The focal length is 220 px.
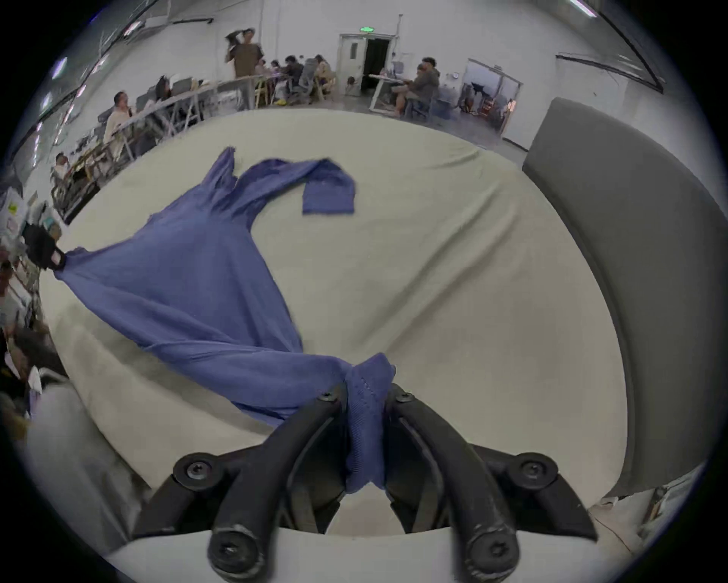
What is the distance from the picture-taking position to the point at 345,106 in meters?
3.320

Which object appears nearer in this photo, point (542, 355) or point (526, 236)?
point (542, 355)

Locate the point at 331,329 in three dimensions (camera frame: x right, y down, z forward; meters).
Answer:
(-0.035, 0.040, 0.227)

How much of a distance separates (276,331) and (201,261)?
16.0cm

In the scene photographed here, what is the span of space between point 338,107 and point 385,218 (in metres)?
4.562

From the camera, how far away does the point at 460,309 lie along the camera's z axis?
26.4 centimetres

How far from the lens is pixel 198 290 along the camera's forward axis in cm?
22.0

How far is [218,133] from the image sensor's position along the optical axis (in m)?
0.616

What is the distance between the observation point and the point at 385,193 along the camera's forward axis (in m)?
0.393

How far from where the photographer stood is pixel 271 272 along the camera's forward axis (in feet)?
0.845

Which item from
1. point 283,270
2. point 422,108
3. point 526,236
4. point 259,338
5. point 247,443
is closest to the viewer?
point 247,443

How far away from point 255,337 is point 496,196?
2.104 ft

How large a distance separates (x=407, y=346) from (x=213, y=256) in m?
0.278

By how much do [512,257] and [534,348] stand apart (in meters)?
0.184

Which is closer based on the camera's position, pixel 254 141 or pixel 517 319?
pixel 517 319

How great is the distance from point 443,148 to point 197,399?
3.135ft

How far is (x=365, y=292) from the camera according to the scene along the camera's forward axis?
0.259 metres

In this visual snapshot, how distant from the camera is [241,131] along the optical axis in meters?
0.611

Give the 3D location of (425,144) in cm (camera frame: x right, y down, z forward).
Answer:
(22.8, -54.3, 65.5)

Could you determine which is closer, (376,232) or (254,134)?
(376,232)

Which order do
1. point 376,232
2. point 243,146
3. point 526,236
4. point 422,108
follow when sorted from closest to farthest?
point 376,232 < point 526,236 < point 243,146 < point 422,108

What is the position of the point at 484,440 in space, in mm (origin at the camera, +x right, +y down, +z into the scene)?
(131, 162, 175)

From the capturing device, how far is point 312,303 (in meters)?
0.242
